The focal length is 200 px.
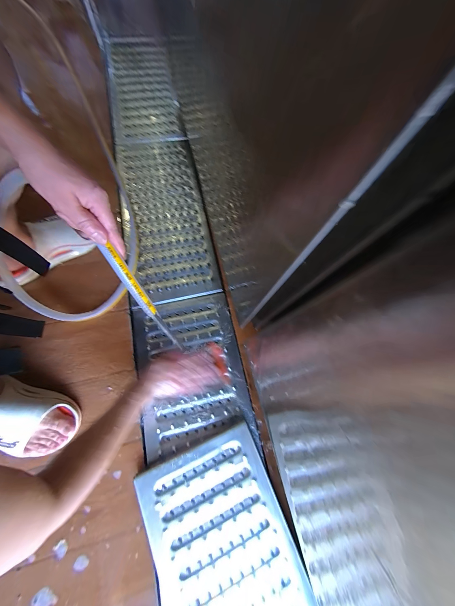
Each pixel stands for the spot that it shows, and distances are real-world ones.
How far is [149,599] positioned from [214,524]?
16.5 centimetres

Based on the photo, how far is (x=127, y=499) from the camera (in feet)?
1.334

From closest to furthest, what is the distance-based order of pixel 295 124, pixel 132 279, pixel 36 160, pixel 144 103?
pixel 36 160 → pixel 132 279 → pixel 144 103 → pixel 295 124

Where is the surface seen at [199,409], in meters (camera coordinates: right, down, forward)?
(-0.066, 0.247, 0.464)

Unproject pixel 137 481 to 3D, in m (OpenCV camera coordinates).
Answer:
(-0.176, 0.351, 0.391)

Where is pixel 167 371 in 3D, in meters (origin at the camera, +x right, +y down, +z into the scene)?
(-0.134, 0.154, 0.448)

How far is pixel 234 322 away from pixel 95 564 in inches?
21.12

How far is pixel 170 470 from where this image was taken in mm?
400

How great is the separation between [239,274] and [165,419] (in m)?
0.408

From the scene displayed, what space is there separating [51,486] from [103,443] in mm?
73

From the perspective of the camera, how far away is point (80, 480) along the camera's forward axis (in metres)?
0.254

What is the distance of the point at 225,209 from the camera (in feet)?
1.994

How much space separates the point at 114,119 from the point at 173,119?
0.199 meters

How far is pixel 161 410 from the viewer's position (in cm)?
45.7

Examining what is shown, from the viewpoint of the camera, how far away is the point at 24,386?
42.7 centimetres

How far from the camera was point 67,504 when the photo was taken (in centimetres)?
23.3

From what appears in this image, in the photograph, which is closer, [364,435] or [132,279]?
[132,279]

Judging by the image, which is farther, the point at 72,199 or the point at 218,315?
the point at 218,315

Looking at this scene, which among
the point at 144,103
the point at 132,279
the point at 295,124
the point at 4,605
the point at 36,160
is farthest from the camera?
the point at 295,124

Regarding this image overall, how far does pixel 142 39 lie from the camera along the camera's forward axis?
78.1cm

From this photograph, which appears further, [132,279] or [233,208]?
[233,208]

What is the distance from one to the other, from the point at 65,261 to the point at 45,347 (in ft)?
0.727

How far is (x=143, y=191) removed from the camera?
616 millimetres
